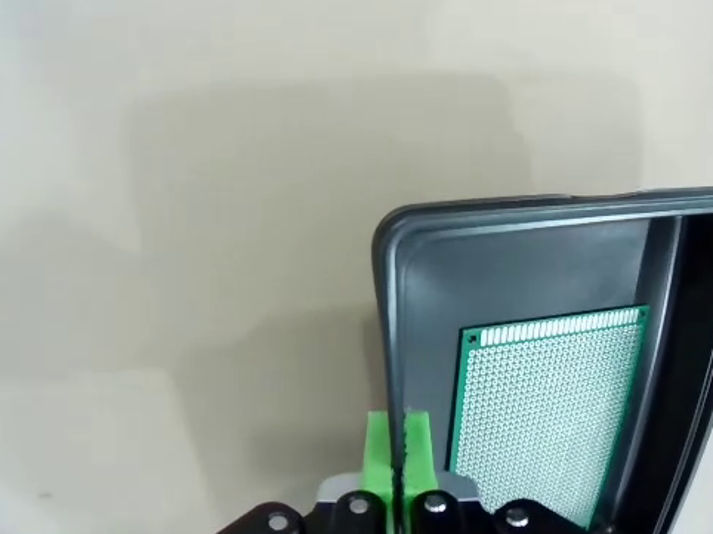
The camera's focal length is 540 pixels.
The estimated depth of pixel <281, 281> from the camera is 19 centimetres.
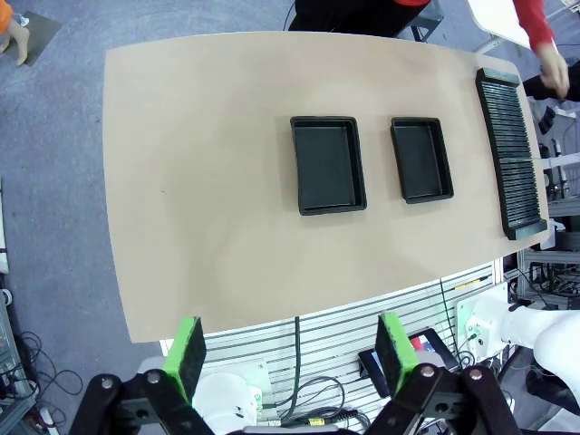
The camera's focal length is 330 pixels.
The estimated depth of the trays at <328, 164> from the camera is 65 centimetres.
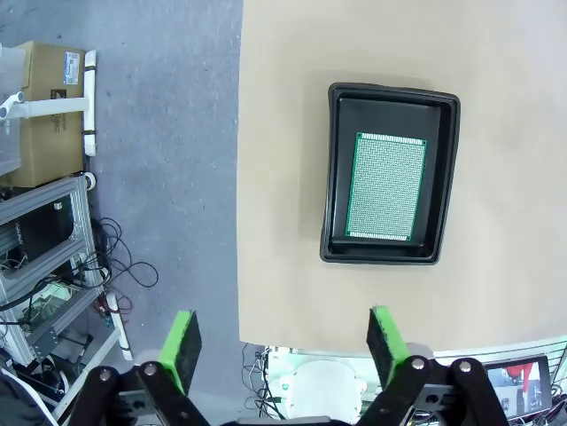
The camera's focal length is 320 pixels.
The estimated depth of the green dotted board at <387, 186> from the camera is 35 centimetres.
